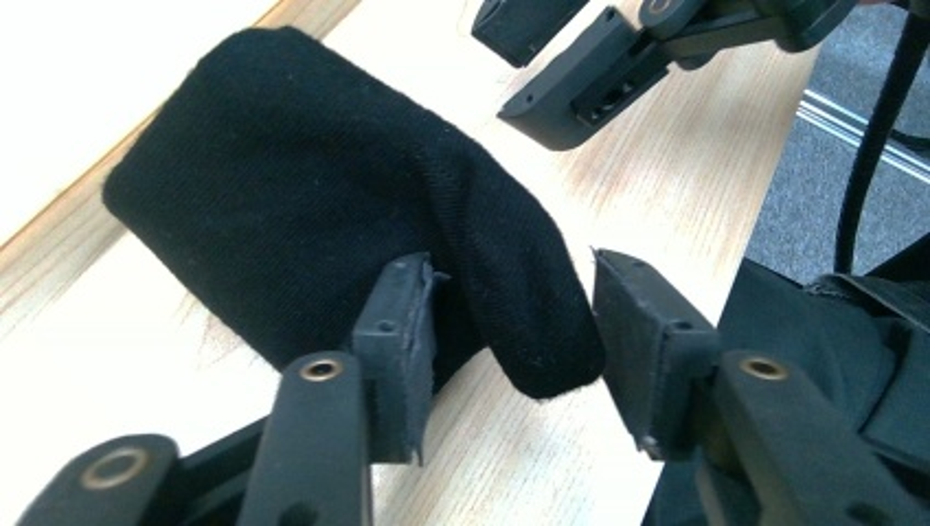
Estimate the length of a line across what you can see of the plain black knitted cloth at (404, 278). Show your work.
Physical size ≈ 10.4 cm
Edges: (176, 93), (551, 397)
Size in pixels = √((551 − 176)² + (397 − 93)²) = 483 px
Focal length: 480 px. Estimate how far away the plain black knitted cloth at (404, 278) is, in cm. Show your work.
Depth = focal length × physical size ÷ size in pixels = 480 × 10.4 ÷ 483 = 10.3 cm
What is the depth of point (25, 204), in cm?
13.7
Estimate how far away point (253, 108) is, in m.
0.10
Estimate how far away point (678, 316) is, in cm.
7.3
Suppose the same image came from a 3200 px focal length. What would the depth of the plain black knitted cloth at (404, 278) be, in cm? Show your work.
Depth = focal length × physical size ÷ size in pixels = 3200 × 10.4 ÷ 483 = 68.9 cm
